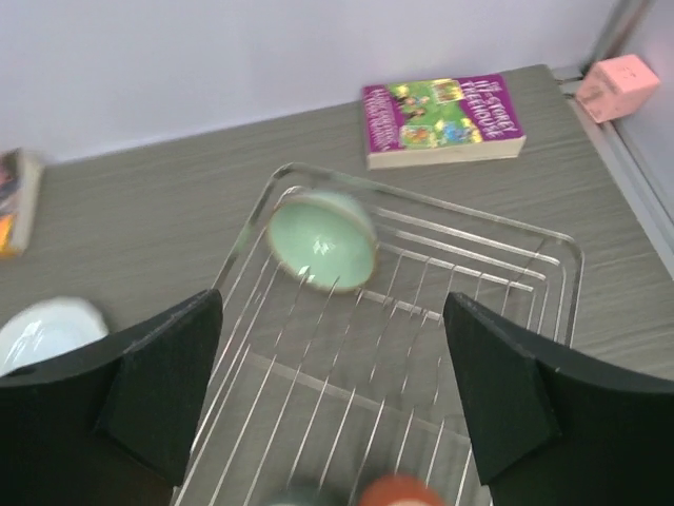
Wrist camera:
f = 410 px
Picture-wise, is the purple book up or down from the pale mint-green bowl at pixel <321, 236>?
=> up
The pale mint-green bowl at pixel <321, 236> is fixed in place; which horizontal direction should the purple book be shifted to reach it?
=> left
